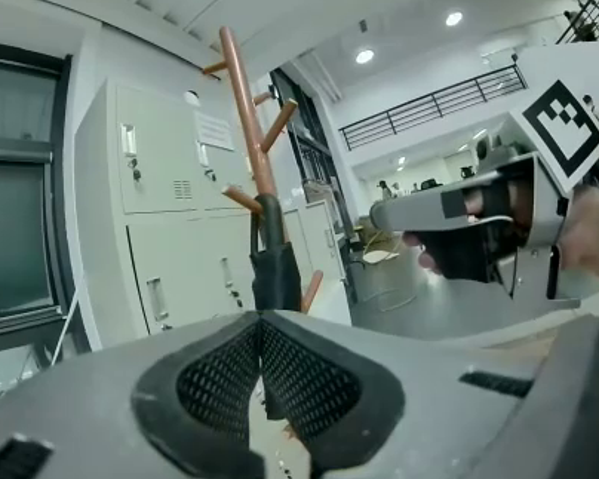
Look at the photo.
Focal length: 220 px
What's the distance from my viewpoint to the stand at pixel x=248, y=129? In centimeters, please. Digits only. 34.4
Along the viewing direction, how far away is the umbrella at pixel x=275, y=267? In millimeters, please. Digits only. 305
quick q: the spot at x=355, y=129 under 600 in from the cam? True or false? True.
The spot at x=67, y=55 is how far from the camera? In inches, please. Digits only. 24.1
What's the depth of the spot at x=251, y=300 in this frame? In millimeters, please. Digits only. 877
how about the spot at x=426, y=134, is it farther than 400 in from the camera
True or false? False.
